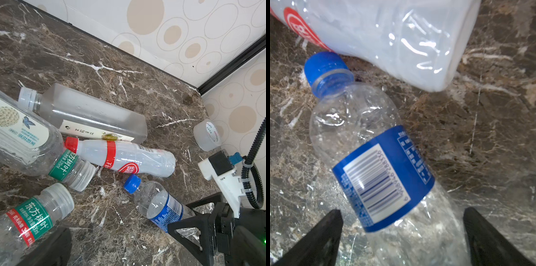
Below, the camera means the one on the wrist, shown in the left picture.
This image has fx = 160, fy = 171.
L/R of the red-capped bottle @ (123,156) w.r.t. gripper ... left
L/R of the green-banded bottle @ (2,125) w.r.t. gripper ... left
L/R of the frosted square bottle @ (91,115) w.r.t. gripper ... left
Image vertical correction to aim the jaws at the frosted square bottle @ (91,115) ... up
